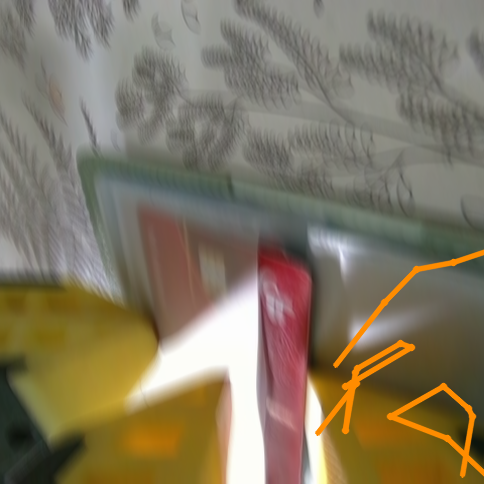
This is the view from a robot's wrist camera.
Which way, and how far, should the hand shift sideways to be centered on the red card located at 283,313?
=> 3 mm right
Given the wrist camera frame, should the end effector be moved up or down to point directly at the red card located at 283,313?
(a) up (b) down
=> a
